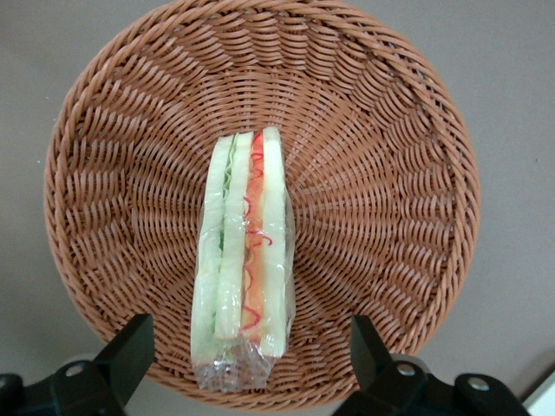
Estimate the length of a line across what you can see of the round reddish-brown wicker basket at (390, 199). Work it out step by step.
True span: about 28.9 cm
Edge pixels: (44, 205), (479, 205)
Span in pixels = 479 - 44 = 435 px
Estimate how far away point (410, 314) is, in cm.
23.9
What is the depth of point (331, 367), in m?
0.256
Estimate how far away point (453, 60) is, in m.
0.251
